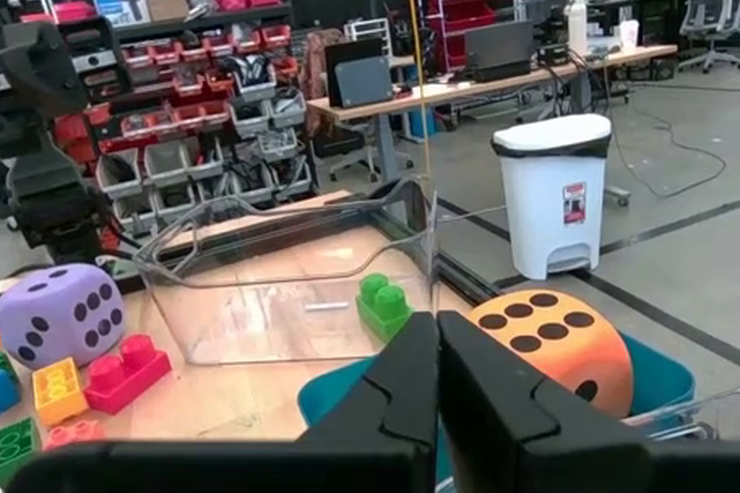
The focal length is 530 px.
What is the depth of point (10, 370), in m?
0.47
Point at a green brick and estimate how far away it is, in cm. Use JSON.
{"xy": [8, 450], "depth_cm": 36.7}
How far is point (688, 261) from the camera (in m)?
2.12
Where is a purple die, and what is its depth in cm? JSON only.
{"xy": [59, 317], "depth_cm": 46.8}
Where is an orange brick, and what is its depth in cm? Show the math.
Position in the image: (55, 378)
Edge pixels: (35, 399), (79, 385)
Span in the image = √((79 − 35)² + (399 − 385)²) = 46 px
Real span ≈ 3.7 cm
Depth = focal length × real span ÷ span in the image = 530 × 3.7 ÷ 46 = 42.6 cm
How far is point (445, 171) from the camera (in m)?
3.66
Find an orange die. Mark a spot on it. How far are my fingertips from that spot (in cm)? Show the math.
Where the fingertips would meet: pixel (432, 328), depth ≈ 10.9 cm
Orange die: pixel (537, 320), depth ≈ 30.3 cm
Ahead = object depth − fingertip depth = 30.3 − 10.9 = 19.4 cm
Right of the fingertips ≈ 8.0 cm
Down from the fingertips ≈ 2.8 cm
Straight-line distance = √(ahead² + right² + down²) = √(19.4² + 8.0² + 2.8²) = 21.2 cm
